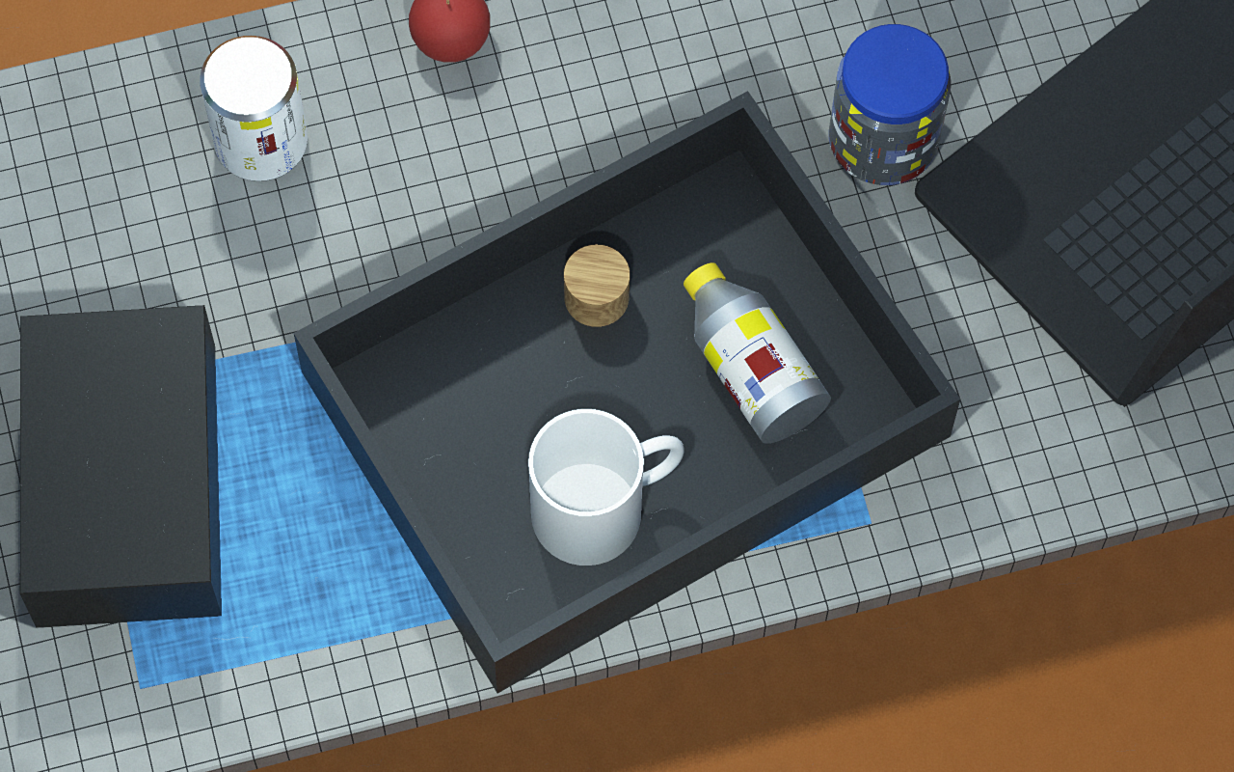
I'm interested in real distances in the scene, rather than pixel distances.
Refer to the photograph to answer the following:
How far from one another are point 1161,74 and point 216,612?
86.0 cm

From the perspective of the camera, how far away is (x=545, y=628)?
7.772 feet

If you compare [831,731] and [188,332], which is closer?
[188,332]

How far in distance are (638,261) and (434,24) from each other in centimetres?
24.8

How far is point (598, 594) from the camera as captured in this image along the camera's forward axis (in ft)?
7.806

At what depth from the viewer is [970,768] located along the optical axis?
314.2 centimetres

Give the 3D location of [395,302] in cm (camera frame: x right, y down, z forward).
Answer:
(-16.7, -6.3, 248.5)

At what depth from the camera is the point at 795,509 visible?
2.447 meters

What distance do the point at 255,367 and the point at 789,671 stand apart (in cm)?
84.0

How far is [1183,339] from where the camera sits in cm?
241.6

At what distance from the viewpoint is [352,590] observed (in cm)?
245.8

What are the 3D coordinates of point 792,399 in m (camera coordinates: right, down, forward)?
(0.131, 0.010, 2.451)

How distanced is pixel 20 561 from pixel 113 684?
12.0 cm

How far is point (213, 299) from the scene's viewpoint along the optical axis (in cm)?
255.0

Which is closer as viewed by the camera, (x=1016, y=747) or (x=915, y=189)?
(x=915, y=189)

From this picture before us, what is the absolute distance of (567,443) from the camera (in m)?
2.445

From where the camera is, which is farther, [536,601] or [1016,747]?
[1016,747]
